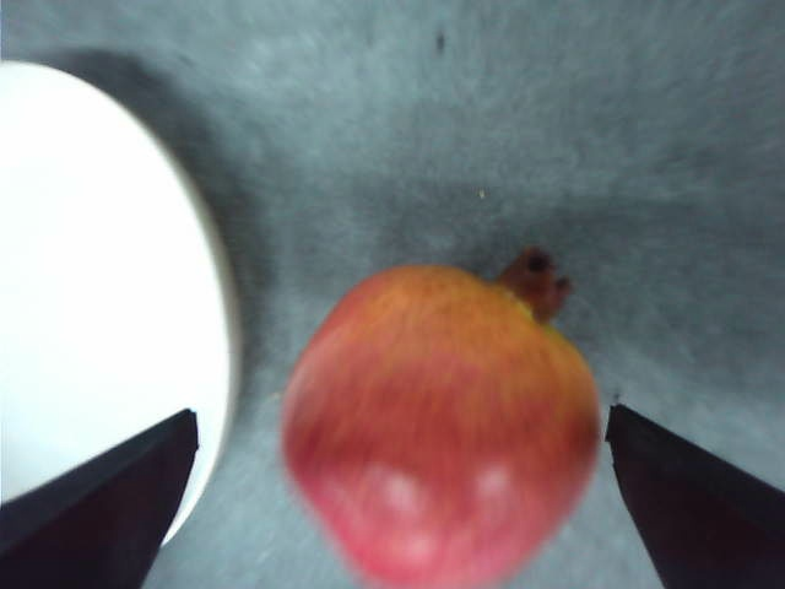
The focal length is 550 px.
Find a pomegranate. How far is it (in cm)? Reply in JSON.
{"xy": [442, 422], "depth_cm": 10.6}
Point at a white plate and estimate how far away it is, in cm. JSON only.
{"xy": [98, 308], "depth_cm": 22.9}
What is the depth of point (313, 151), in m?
0.191
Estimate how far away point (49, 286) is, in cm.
23.9
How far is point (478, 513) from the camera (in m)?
0.103
